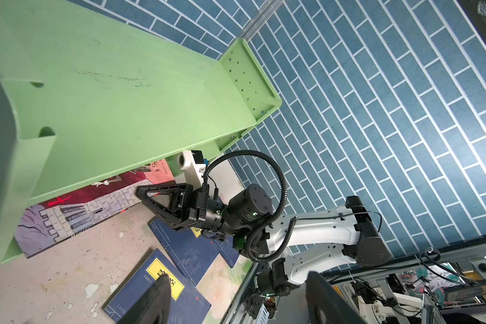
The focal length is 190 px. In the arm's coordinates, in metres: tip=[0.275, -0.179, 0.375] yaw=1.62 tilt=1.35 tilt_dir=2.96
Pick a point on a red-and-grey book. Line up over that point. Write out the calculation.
Red-and-grey book: pixel (93, 210)
Spot straight below the gripper: (143, 313)
Error right in the picture ~ -0.053 m
Error up in the picture ~ 0.122 m
Picture right, in the arm's axes = (cos(yaw), sin(yaw)) = (cos(1.62), sin(1.62)) = (-0.049, 0.999)
Picture up, in the arm's axes = (-sin(yaw), cos(yaw)) = (-0.999, -0.049)
Move = error right * picture right + error up * picture up = -0.053 * (-0.049, 0.999) + 0.122 * (-0.999, -0.049) = (-0.119, -0.059) m
Goal = tip + move = (0.275, -0.179) + (-0.119, -0.059) = (0.156, -0.238) m
Length of the move = sqrt((-0.119)**2 + (-0.059)**2) = 0.133 m
Lined up already (within 0.02 m)? 0.133 >= 0.02, so no
